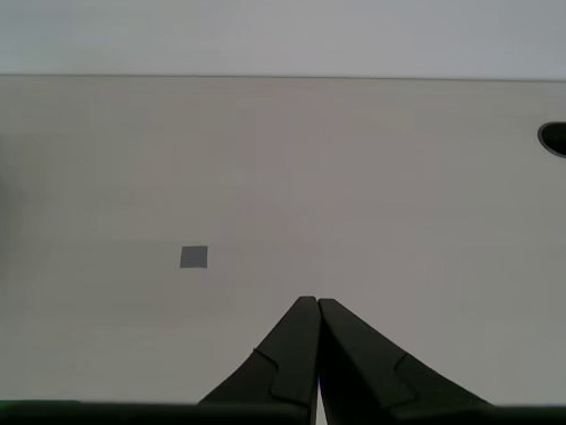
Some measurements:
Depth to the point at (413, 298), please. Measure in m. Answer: 0.399 meters
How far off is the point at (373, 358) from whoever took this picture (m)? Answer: 0.070 meters
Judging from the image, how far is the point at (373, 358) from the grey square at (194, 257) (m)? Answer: 0.363 meters
